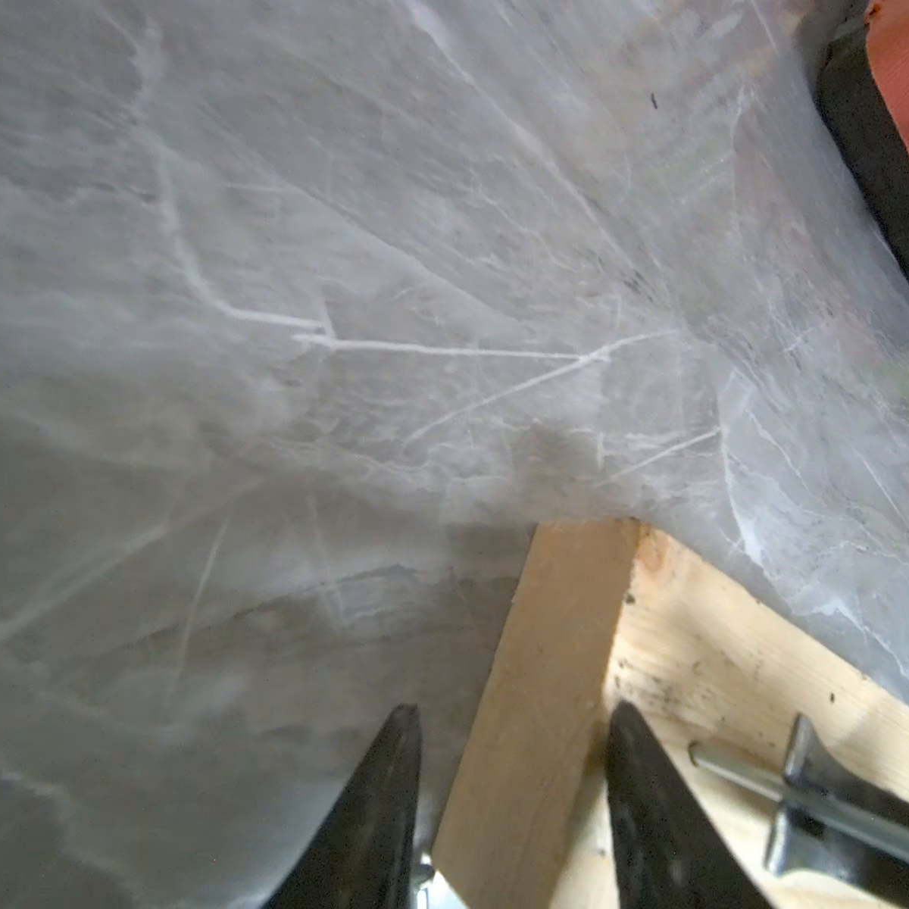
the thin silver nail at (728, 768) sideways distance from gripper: right 0.046 metres
